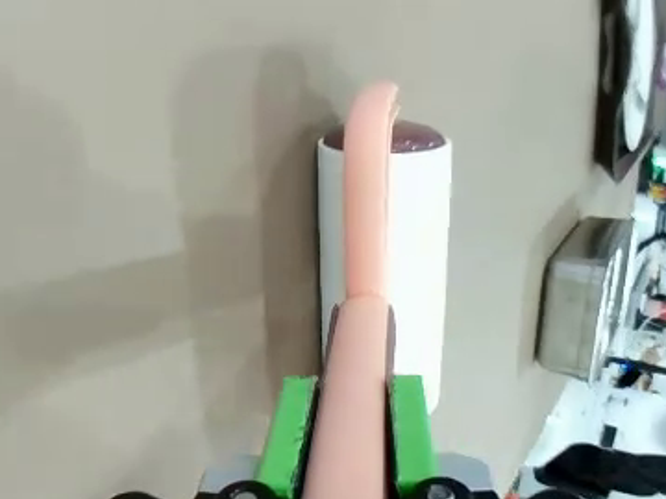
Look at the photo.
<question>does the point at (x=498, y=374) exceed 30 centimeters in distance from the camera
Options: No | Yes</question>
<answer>Yes</answer>
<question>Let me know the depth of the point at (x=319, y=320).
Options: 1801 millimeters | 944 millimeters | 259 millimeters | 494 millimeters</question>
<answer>259 millimeters</answer>
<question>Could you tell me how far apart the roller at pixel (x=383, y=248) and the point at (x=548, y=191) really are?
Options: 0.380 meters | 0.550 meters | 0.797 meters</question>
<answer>0.380 meters</answer>
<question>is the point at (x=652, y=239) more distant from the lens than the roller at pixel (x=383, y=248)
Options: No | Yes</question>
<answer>Yes</answer>
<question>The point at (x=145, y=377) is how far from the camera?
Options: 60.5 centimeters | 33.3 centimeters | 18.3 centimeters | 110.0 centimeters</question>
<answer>18.3 centimeters</answer>
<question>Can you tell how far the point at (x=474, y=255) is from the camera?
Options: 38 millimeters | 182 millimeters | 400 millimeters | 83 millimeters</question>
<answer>400 millimeters</answer>
